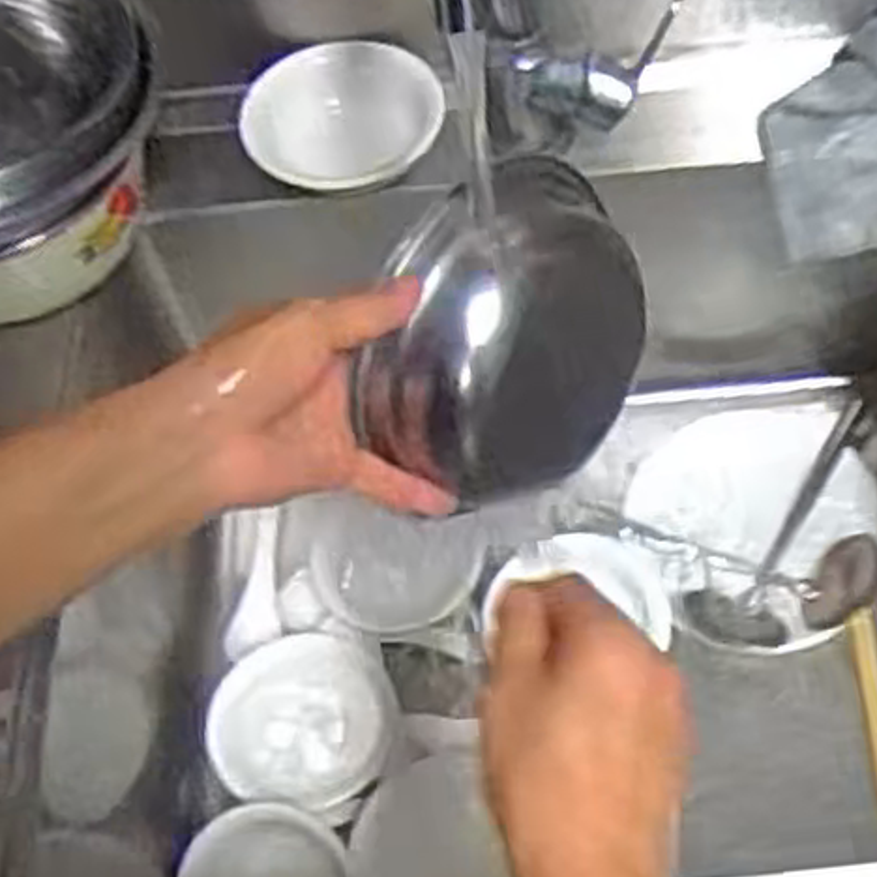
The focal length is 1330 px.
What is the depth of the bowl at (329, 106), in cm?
76.9
